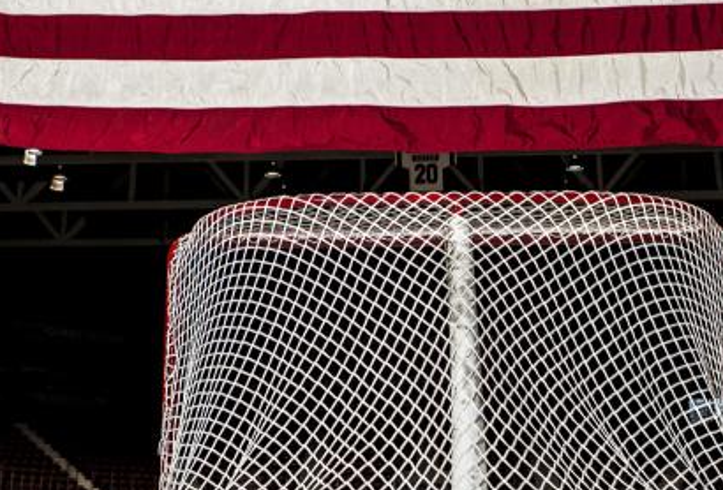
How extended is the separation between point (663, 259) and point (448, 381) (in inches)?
42.7

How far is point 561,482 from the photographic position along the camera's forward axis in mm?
4787

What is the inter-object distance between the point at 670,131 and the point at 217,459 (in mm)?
2237

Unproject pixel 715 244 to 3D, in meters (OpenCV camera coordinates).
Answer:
(1.47, -0.01, 5.13)

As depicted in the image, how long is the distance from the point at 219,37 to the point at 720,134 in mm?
2033

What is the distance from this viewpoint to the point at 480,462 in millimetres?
4470

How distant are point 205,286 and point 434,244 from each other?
98 centimetres

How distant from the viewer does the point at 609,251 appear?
526cm

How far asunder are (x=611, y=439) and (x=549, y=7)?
1.76 m

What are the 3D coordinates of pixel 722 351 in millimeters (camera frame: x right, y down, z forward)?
(1482, 430, 5114)

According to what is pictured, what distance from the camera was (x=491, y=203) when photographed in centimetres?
487

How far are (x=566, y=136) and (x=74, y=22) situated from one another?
2.08 metres

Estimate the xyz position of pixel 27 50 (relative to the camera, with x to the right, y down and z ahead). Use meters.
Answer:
(-1.40, -0.81, 4.90)

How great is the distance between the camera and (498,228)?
4.85 metres

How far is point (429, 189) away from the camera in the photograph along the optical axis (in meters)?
8.31

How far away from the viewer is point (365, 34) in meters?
4.88

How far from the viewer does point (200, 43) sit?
486 centimetres

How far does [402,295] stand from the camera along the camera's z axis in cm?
502
